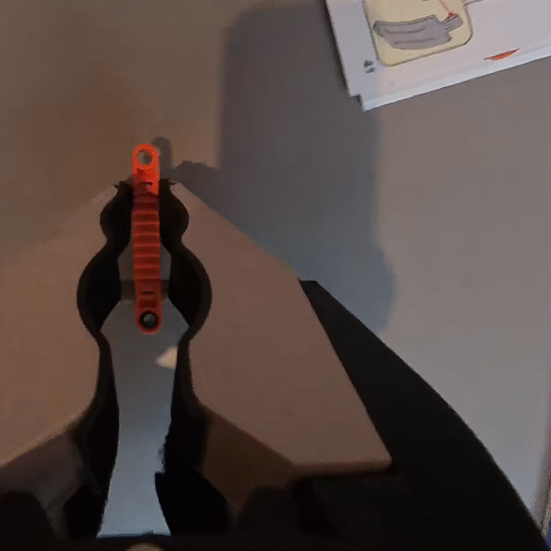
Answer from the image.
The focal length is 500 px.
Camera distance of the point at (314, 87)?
about 0.161 m

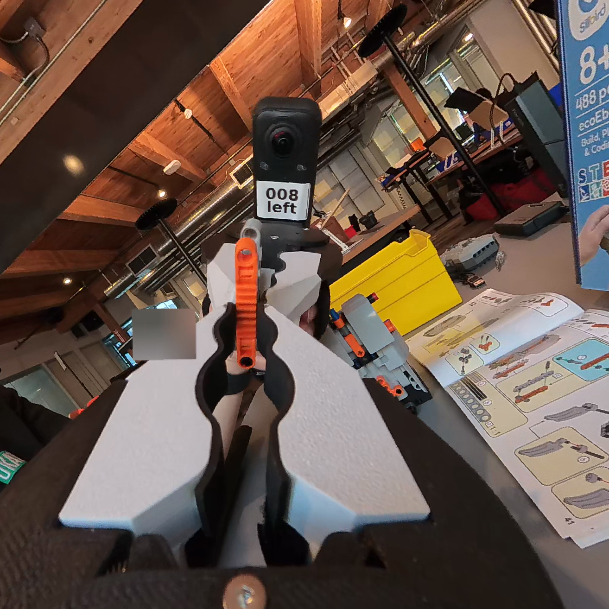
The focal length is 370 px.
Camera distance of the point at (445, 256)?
about 0.698 m

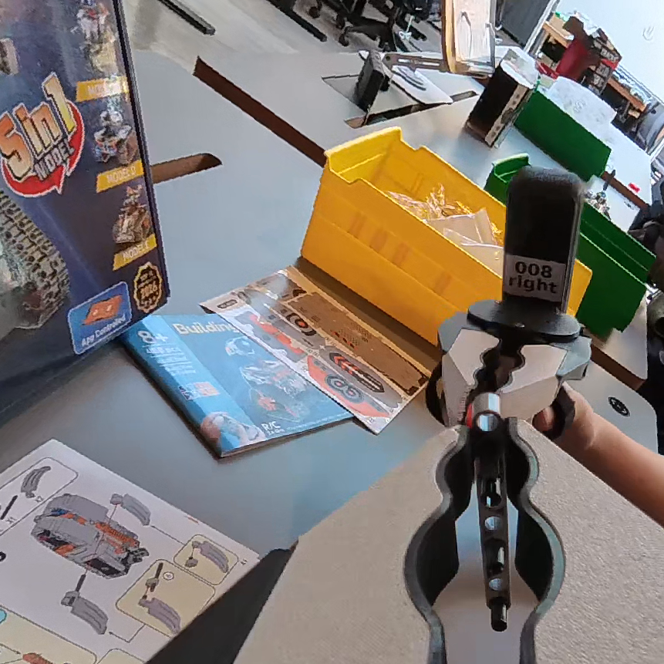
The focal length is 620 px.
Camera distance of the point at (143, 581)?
about 0.326 m

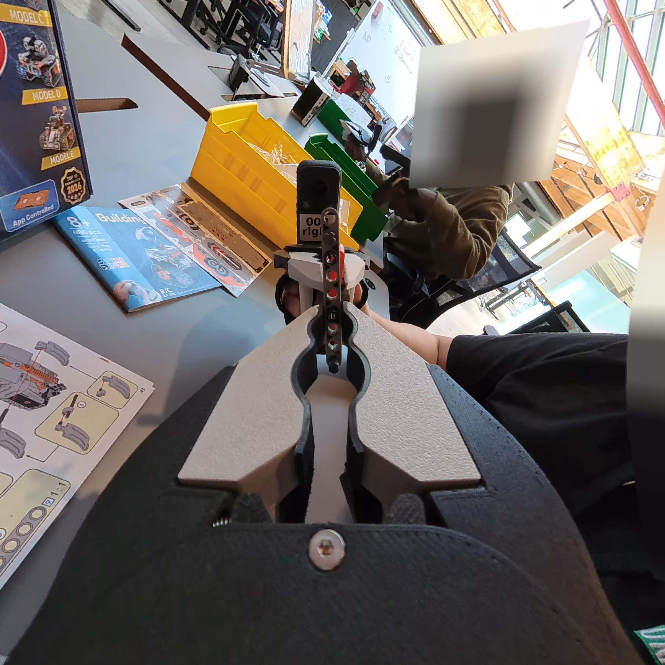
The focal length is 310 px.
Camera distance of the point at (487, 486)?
about 0.062 m

